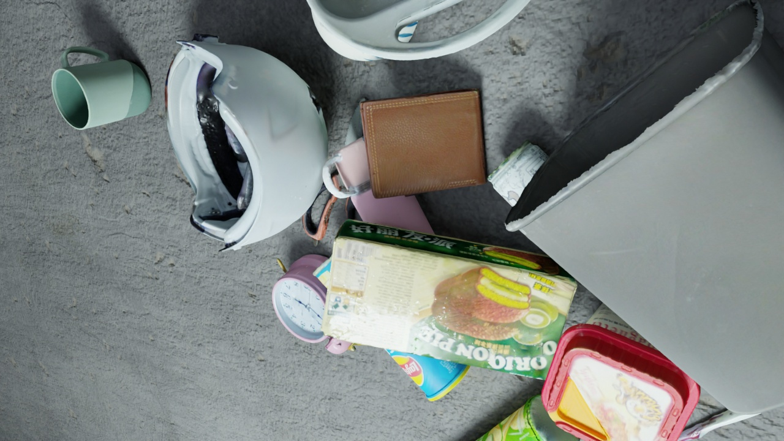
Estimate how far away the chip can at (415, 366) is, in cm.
68.4
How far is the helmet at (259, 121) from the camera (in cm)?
65.0
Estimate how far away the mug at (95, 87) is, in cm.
80.4
